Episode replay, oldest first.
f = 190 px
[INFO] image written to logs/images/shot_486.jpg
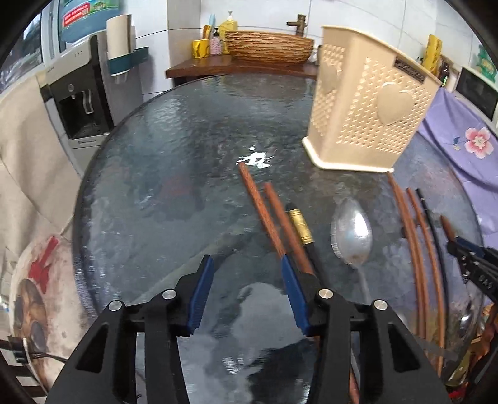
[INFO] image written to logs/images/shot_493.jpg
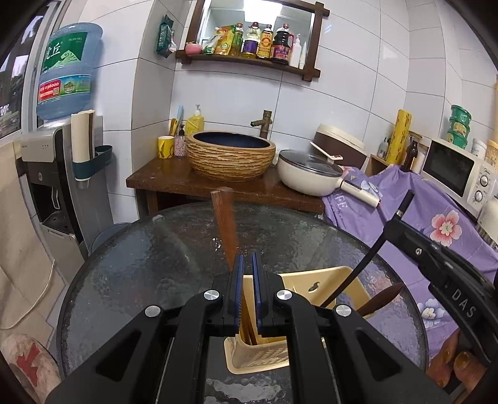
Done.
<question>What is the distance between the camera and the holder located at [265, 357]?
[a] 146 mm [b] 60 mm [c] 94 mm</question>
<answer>a</answer>
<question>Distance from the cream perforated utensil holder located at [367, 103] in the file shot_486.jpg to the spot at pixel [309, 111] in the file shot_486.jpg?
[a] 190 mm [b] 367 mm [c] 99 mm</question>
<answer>a</answer>
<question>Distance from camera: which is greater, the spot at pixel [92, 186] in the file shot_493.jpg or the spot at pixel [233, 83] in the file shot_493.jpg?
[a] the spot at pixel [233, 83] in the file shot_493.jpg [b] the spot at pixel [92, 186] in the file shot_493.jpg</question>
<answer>a</answer>
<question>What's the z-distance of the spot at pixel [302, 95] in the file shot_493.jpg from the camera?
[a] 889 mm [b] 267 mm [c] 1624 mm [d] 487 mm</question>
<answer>a</answer>
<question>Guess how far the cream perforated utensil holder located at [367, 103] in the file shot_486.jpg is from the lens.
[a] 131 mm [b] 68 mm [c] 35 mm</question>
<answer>a</answer>
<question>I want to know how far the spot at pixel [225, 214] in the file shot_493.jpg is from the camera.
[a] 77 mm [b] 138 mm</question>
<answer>b</answer>
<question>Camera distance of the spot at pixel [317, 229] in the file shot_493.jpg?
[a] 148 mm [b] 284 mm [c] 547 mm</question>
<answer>c</answer>
